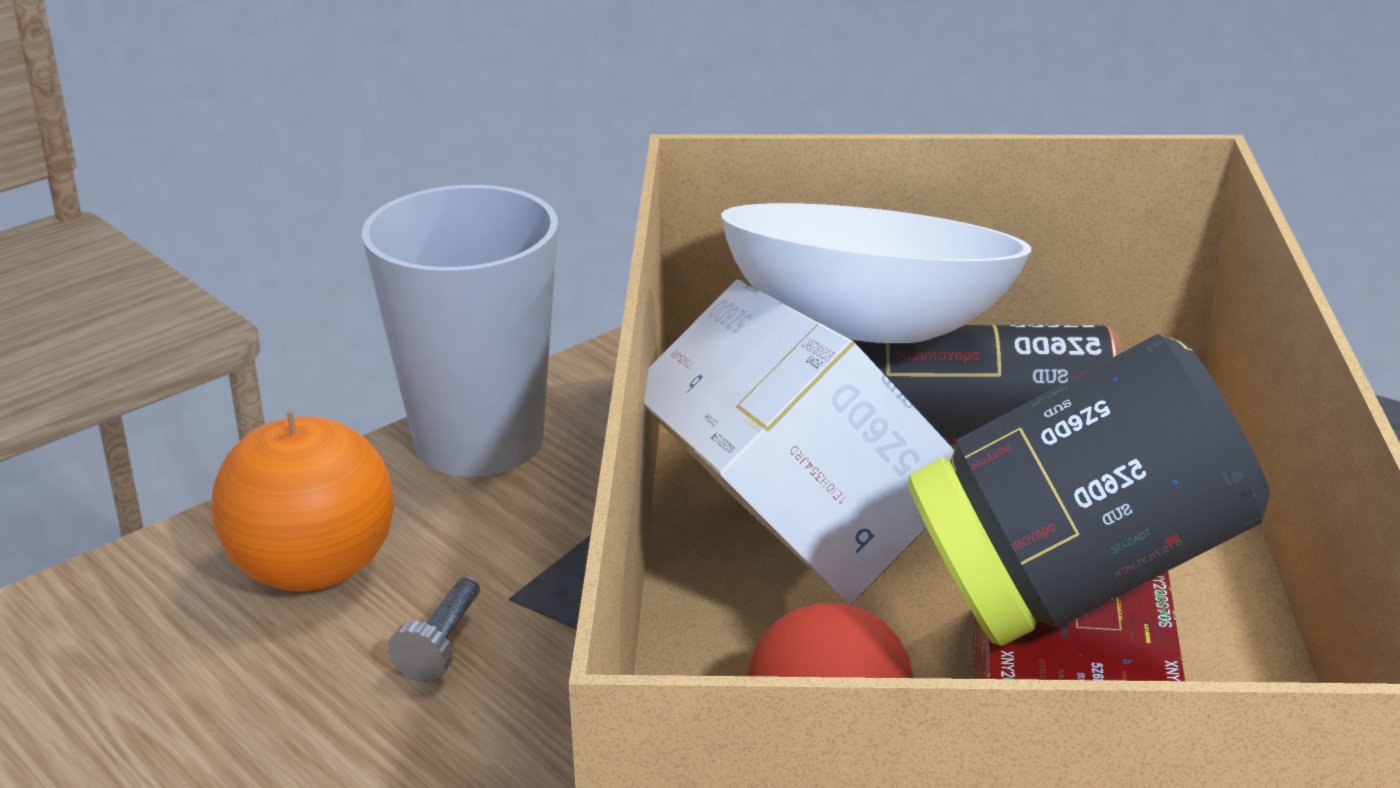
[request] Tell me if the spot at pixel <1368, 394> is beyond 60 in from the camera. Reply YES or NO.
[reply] NO
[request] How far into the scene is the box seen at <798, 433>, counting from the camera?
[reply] About 26.3 in
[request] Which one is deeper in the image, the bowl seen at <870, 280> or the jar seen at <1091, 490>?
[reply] The bowl
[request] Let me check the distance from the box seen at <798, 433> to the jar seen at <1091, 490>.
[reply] About 5.1 in
